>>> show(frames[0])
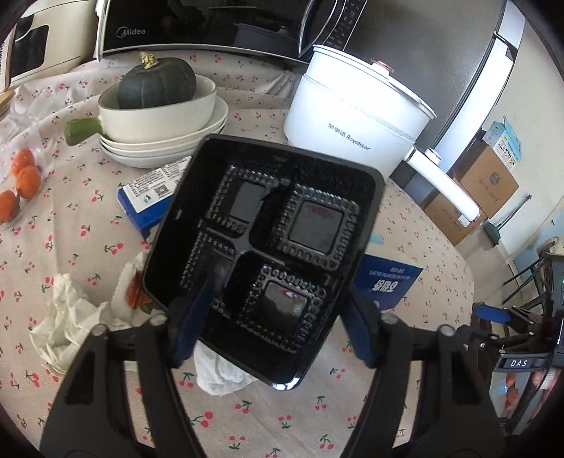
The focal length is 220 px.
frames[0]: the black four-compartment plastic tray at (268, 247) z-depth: 11.7cm
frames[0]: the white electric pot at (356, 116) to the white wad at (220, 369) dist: 29.8cm
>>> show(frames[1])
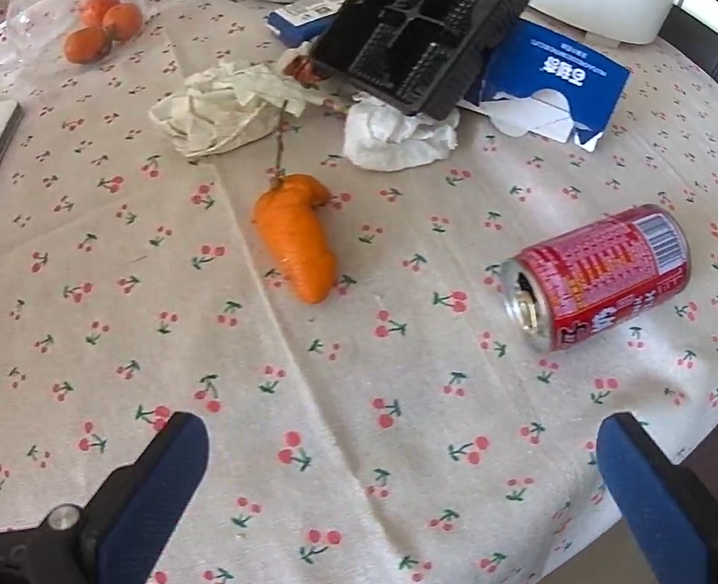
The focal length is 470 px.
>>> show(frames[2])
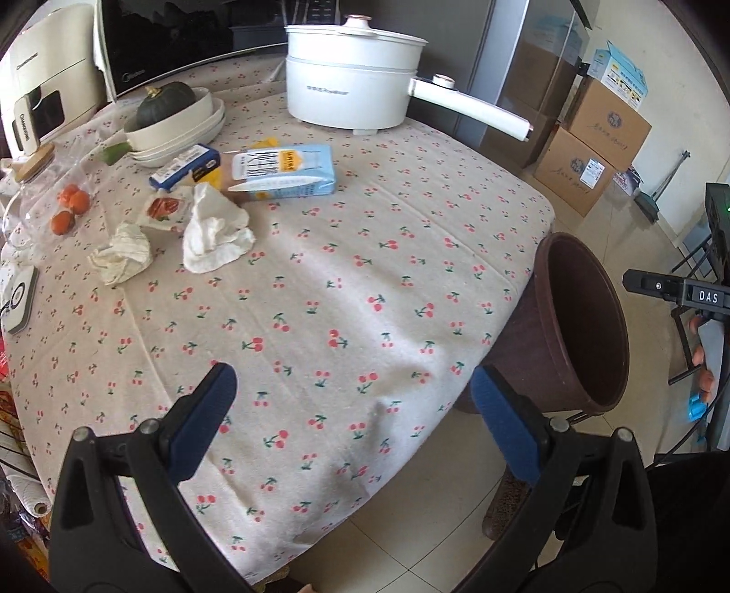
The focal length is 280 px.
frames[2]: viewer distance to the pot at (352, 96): 34.1cm
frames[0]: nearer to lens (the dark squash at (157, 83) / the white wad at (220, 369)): the white wad
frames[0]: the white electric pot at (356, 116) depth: 24.3cm
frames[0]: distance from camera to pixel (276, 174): 12.6cm
